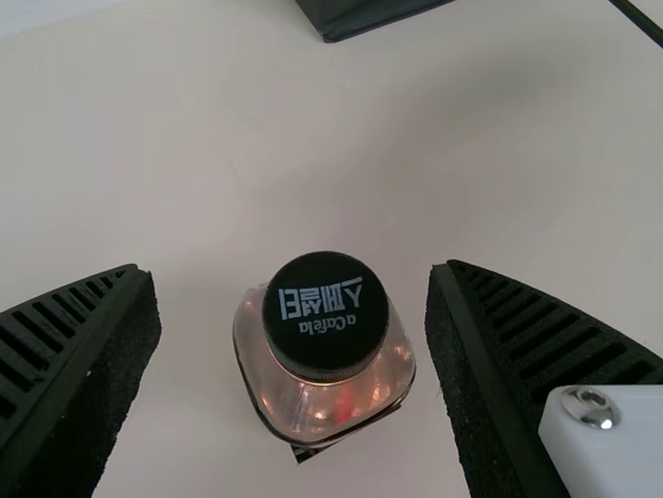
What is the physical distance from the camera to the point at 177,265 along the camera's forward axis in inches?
12.64

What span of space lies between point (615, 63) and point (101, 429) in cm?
49.0

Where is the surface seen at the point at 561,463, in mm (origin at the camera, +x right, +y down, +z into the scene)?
(32, 30, 65)

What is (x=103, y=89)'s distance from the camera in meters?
0.38

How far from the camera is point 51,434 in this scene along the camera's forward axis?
7.0 cm

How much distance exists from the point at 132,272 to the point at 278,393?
2.78 inches

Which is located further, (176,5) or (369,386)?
(176,5)

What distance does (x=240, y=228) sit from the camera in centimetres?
33.4

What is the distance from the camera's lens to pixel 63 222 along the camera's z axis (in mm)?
331

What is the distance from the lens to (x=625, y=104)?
1.300 ft

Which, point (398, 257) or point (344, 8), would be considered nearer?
point (398, 257)

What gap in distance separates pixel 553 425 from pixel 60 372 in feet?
0.27

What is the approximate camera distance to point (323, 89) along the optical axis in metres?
0.39

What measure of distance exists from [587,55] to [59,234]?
1.550 ft

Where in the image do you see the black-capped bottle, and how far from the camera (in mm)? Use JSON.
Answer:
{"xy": [283, 400], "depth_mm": 160}

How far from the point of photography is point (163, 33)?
0.41m

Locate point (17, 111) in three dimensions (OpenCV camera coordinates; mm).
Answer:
(-259, -113, 369)

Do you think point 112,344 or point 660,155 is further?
point 660,155
